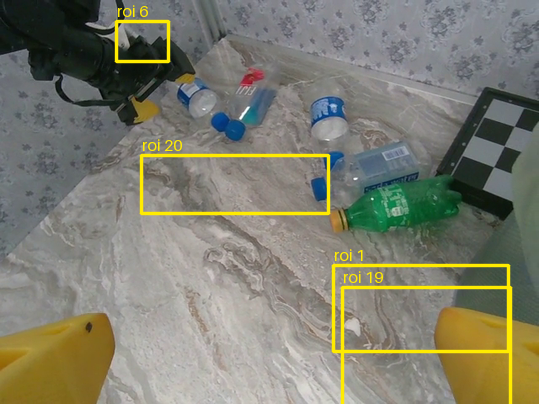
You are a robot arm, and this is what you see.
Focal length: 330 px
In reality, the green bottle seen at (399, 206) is 53 mm wide.
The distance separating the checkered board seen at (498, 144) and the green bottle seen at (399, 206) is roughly 179 mm.
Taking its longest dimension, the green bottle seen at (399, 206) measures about 158 mm.
